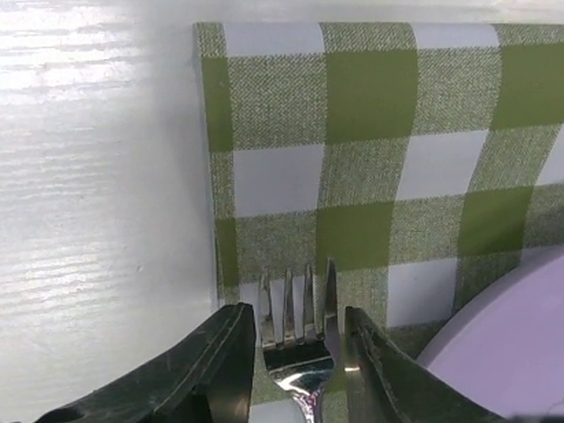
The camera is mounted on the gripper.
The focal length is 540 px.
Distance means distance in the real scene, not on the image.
Please estimate how far point 494,3 lies from point 142,63.
10.2 centimeters
Given point 397,328 and point 224,187, return the one farther from the camera.
point 397,328
Please tell me the depth of point 142,63 as seen from the camera.
14.8 centimeters
Which of these two is further from the camera: point 44,324, point 6,48?
point 44,324
Between point 397,328 and point 44,324, what's the distance?
11.5 centimeters
From where this photo was taken, how far away is point 115,7?
14.3 centimeters
